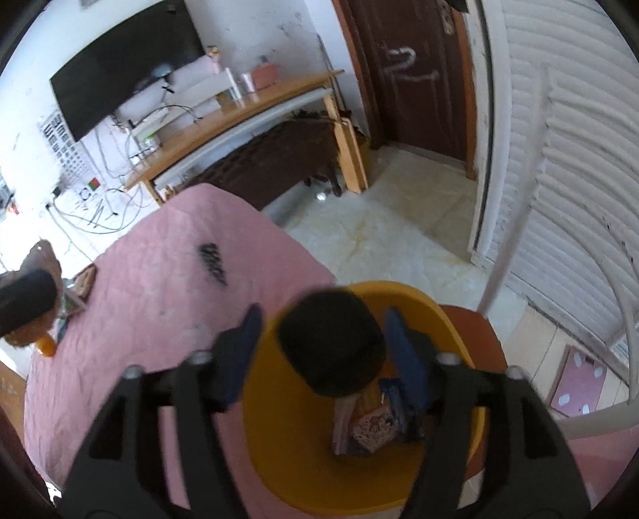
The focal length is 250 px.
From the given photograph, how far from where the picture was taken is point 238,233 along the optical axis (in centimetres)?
27.8

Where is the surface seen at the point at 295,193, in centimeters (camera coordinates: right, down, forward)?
(-19.3, -39.1, 162.8)

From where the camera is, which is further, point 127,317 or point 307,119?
point 307,119

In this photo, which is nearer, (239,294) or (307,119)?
(239,294)

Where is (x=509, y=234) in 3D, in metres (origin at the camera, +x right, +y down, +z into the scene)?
(0.252, -0.022, 0.266)

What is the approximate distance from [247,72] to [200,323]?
165.7 cm

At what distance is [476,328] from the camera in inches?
14.18

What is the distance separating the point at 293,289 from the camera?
0.344 metres

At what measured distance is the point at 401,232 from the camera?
1.143 m

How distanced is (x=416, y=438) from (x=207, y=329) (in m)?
0.316

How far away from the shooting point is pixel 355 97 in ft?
5.195

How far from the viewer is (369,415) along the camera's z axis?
0.307 m

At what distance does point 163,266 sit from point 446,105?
1549 mm

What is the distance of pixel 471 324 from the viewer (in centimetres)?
36.8

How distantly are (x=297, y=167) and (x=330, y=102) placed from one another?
0.393 m

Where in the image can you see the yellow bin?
(280, 451)

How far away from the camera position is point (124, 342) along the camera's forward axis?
0.138 m
